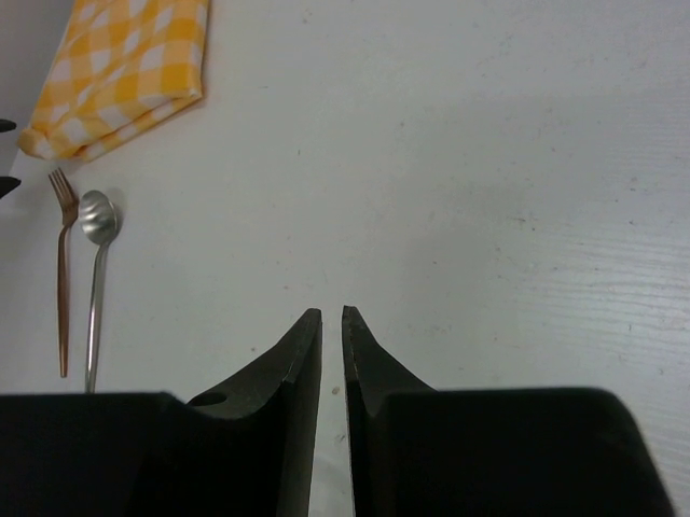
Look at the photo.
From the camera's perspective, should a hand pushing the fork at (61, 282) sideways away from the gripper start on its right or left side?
Right.
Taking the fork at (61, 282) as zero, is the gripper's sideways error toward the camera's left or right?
Right.
